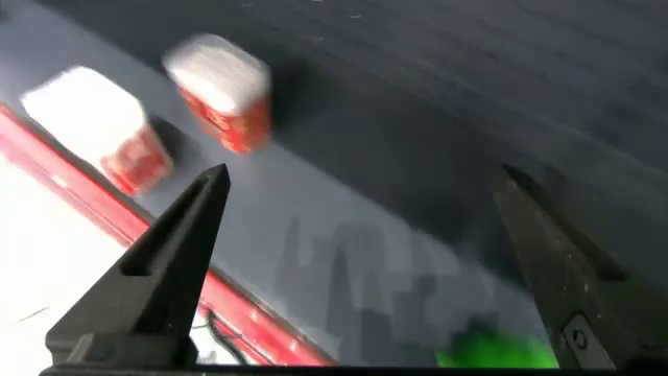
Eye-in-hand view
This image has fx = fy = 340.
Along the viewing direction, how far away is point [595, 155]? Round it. 34 cm.
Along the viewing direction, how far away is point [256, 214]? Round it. 32 cm.
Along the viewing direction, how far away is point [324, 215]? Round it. 33 cm.
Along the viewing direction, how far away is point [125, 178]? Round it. 31 cm.
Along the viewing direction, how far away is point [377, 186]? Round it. 35 cm.
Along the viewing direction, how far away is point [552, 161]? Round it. 37 cm.
